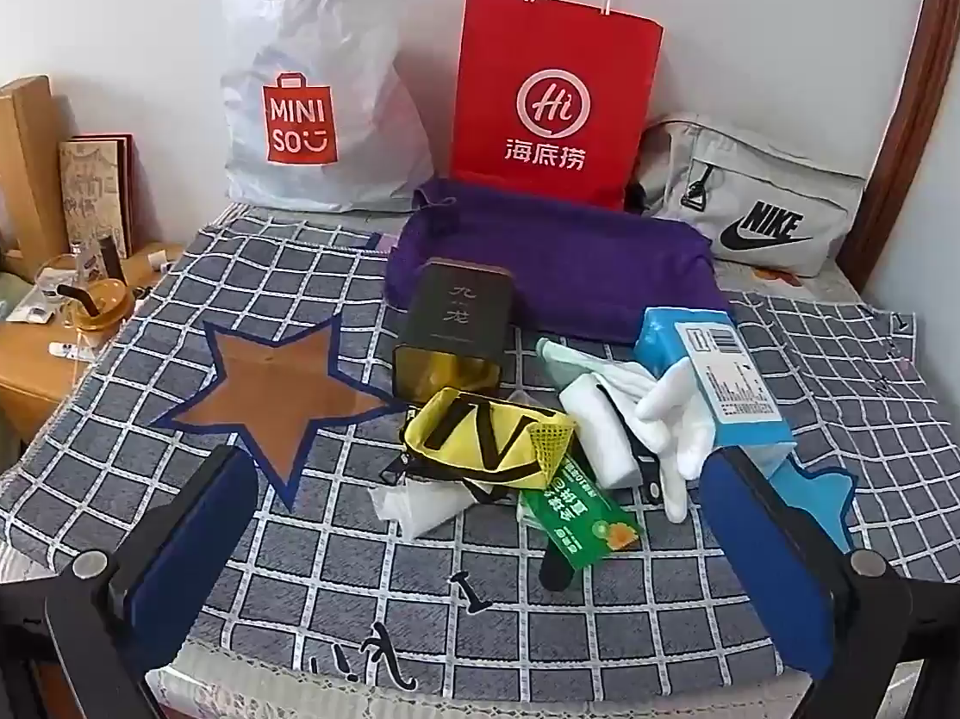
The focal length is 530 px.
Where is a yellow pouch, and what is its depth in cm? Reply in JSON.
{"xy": [490, 441], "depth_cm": 33.9}
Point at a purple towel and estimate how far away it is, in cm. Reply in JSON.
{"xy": [586, 270], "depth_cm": 58.8}
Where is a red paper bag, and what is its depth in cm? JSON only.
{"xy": [553, 88], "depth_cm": 57.4}
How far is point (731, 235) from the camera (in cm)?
63.9
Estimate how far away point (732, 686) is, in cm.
24.1
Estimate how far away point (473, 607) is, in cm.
28.2
